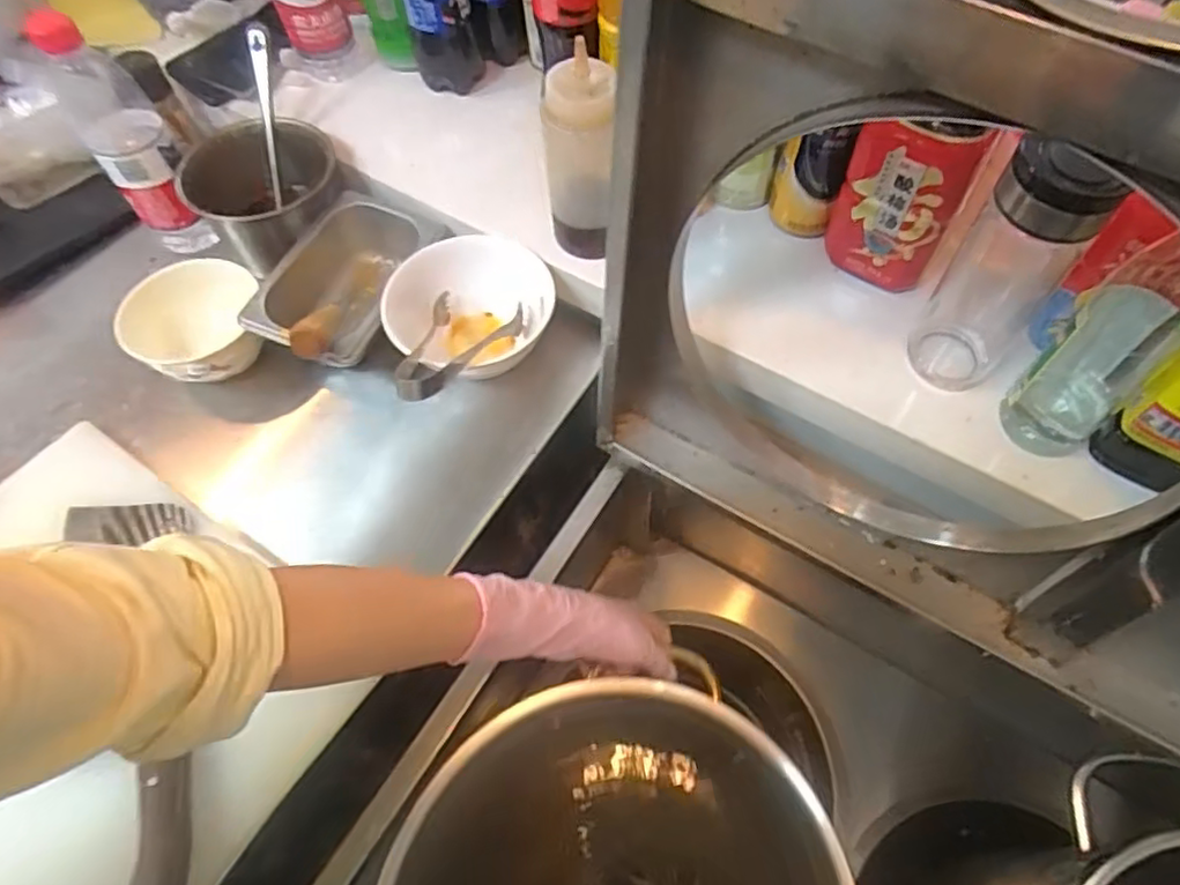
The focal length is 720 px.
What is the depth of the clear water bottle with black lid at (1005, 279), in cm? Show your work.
Endpoints: (1088, 155), (921, 379)
Actual size: about 20.1 cm
Size in the image = sqrt((1088 - 921)^2 + (379 - 155)^2) = 279 px
Depth = focal length * actual size / size in the image = 720 * 20.1 / 279 = 51.9 cm
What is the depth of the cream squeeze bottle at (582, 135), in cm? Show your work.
Endpoints: (581, 36), (571, 256)
Actual size: about 17.6 cm
Size in the image = sqrt((581 - 571)^2 + (256 - 36)^2) = 220 px
Depth = focal length * actual size / size in the image = 720 * 17.6 / 220 = 57.6 cm
